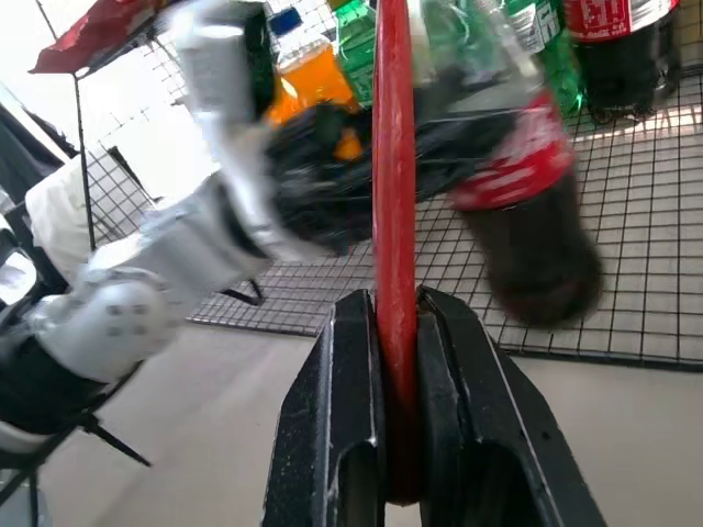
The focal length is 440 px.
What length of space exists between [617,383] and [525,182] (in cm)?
10.8

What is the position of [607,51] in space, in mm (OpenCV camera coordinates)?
(179, -146, 297)

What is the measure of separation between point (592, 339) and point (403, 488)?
0.599 feet

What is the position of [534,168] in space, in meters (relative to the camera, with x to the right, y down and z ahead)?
(0.064, -0.032, 0.149)

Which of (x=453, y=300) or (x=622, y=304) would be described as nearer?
(x=453, y=300)

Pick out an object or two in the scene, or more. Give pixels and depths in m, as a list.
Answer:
- opener (394, 166): 0.075 m

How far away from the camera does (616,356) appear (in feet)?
0.66

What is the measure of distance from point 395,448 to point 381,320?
0.066 feet

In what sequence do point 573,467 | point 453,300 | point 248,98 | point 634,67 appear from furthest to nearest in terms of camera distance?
point 634,67 > point 248,98 > point 453,300 > point 573,467

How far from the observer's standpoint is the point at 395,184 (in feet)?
0.24

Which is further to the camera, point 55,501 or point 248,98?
point 55,501

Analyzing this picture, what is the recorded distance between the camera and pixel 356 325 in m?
0.07

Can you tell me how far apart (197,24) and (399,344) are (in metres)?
0.13

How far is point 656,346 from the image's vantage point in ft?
0.64

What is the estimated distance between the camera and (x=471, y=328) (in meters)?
0.07

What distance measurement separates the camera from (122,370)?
8.52 inches

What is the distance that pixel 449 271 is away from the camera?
0.959 feet

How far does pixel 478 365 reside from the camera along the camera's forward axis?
0.213 feet
